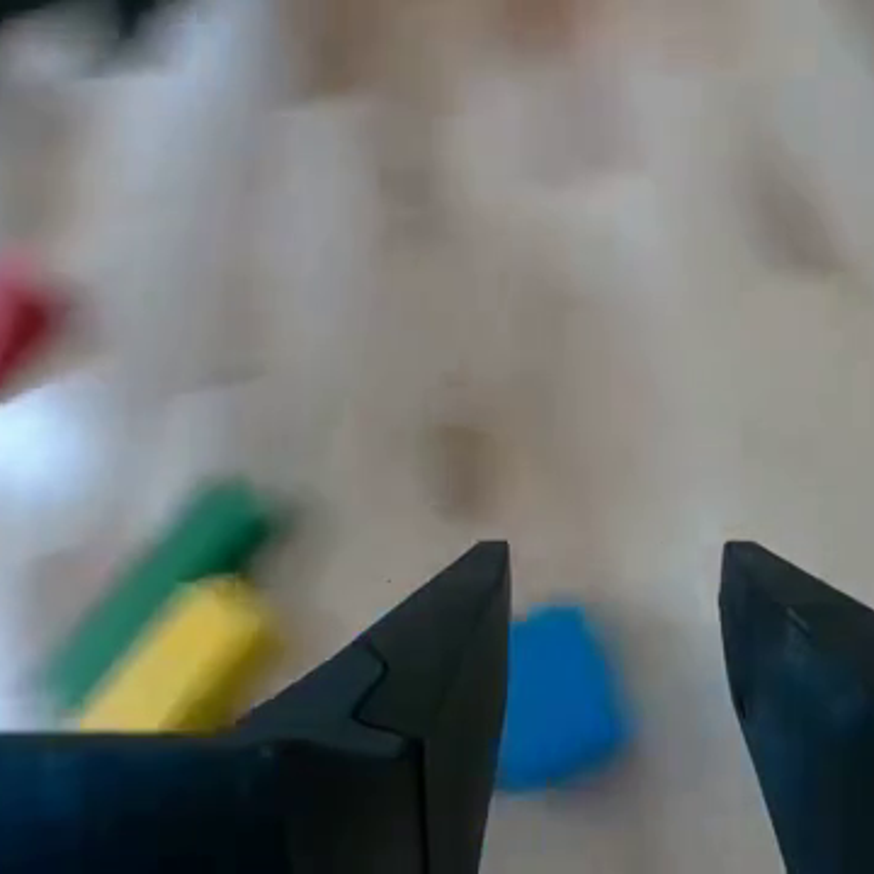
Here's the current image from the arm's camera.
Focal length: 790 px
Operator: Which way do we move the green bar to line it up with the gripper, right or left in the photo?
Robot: right
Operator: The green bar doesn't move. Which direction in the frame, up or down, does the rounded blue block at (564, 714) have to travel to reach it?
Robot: up
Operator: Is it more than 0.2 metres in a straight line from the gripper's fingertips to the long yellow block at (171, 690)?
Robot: no
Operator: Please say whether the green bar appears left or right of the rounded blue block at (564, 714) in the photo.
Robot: left
